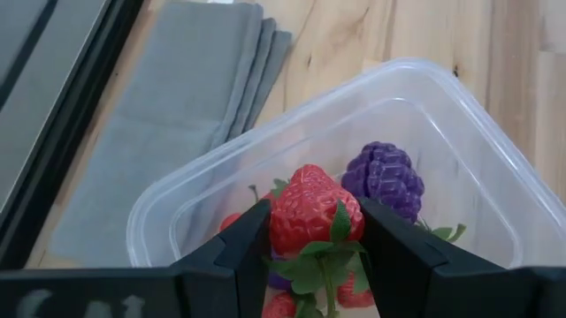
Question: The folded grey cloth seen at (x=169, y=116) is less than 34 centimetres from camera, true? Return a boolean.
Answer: true

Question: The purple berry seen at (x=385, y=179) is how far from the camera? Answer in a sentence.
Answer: In camera coordinates, the purple berry seen at (x=385, y=179) has a depth of 16.2 centimetres.

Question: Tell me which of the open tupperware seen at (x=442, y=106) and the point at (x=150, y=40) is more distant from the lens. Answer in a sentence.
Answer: Checking the open tupperware seen at (x=442, y=106) against the point at (x=150, y=40), the farther from the camera turns out to be the point at (x=150, y=40).

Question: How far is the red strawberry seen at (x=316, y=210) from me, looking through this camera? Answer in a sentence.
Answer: The red strawberry seen at (x=316, y=210) has a depth from the camera of 8.7 centimetres.

